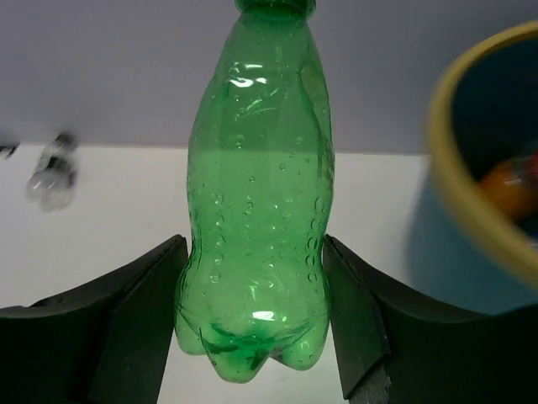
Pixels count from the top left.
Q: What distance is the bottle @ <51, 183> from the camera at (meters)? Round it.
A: Roughly 0.59 m from the viewpoint.
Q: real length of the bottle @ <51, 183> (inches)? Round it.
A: 6 in end to end.
